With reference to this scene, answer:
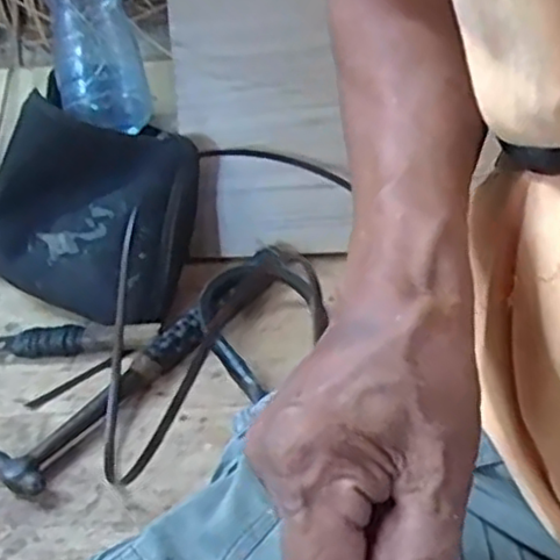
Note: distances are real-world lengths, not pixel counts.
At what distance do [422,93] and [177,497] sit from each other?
32.2 cm

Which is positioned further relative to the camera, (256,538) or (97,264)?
(97,264)

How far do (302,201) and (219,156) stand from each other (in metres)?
0.09

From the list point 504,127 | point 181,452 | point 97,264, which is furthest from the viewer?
point 97,264

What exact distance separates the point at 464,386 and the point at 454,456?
0.02 meters

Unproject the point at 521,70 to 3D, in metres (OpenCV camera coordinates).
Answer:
(0.074, -0.064, 0.243)

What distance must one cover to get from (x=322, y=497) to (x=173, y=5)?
1.926ft

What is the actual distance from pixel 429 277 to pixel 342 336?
0.04 metres

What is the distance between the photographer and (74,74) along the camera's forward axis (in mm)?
668

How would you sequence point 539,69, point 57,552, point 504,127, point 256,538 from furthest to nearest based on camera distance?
point 57,552 → point 256,538 → point 504,127 → point 539,69

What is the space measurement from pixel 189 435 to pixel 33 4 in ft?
1.63

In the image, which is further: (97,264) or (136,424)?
(97,264)

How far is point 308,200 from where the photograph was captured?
0.71m

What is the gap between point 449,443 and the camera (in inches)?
9.02

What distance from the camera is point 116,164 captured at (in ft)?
2.32

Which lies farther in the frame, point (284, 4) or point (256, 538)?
point (284, 4)

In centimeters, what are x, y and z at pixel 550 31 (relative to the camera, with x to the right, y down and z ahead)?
(7.5, -6.9, 22.0)

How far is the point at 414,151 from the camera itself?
29.7cm

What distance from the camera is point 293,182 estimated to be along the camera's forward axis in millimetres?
709

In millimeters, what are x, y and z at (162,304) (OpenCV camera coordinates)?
(-101, 21, 660)

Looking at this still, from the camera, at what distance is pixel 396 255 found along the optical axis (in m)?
0.27

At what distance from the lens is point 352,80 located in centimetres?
34.3

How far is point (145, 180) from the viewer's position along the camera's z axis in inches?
26.94
